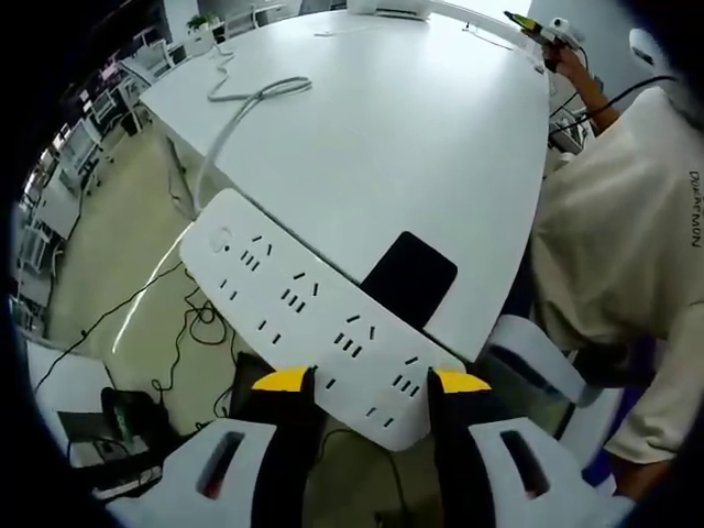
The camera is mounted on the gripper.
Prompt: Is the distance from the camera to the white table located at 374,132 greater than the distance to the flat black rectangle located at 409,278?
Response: yes

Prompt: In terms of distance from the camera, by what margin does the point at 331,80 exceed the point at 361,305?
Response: It's 11.7 cm farther away.

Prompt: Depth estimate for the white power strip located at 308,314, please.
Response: I'd estimate 13.1 cm.

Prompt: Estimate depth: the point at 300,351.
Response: Looks like 12.5 cm.

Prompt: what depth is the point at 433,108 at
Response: Roughly 23.5 cm.

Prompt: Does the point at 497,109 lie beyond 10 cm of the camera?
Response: yes

